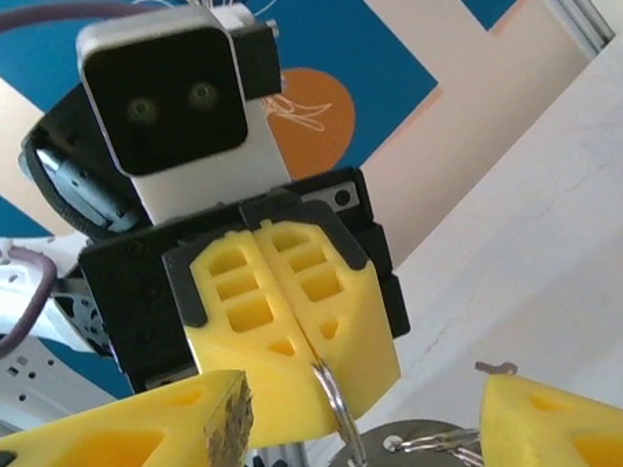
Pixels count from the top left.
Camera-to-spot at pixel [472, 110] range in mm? ~816 mm
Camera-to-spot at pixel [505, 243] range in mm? ~623 mm
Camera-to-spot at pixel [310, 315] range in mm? ~133 mm
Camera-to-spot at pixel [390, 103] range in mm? ~797 mm
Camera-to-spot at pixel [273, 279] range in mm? ~145 mm
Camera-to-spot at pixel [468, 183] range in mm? ~846 mm
